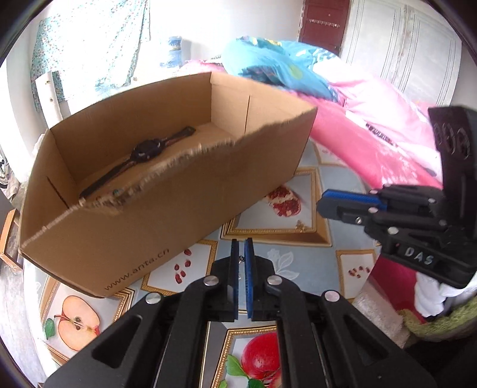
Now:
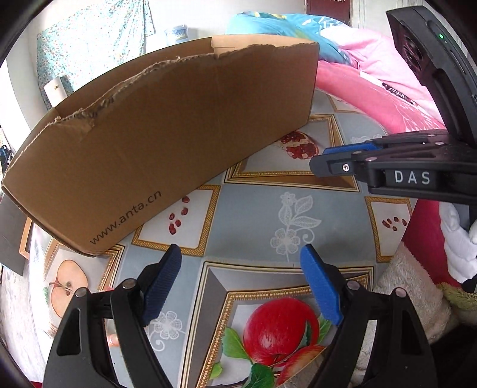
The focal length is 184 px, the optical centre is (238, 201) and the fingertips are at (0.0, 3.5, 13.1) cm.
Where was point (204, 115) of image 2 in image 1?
[213, 190]
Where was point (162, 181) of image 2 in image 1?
[171, 241]
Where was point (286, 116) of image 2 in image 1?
[276, 176]
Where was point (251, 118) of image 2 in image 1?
[249, 185]
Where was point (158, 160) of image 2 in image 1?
[172, 227]
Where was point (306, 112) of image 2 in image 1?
[294, 168]
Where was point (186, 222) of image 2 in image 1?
[190, 273]
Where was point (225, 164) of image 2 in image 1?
[221, 222]
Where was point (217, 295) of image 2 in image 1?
[220, 331]
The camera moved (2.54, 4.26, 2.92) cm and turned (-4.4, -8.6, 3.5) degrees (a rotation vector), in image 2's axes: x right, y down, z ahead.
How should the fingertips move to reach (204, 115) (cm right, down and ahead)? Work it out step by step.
Match in image 1: (213, 190)
Lens distortion: too large to triangulate
Estimated depth ≈ 12.0 cm
Right of the camera ≈ -2.5 cm
Down from the camera ≈ -6.2 cm
Offset = (right, down, depth) − fingertips = (-2.5, -6.2, 12.0) − (0.0, 3.5, 13.1) = (-2.5, -9.7, -1.1) cm
Between the fingers? no
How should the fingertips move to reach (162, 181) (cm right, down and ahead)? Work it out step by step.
Match in image 1: (171, 241)
Lens distortion: too large to triangulate
Estimated depth ≈ 13.5 cm
Right of the camera ≈ -6.0 cm
Down from the camera ≈ -1.6 cm
Offset = (right, down, depth) − fingertips = (-6.0, -1.6, 13.5) − (0.0, 3.5, 13.1) = (-6.0, -5.1, 0.4) cm
Between the fingers? no
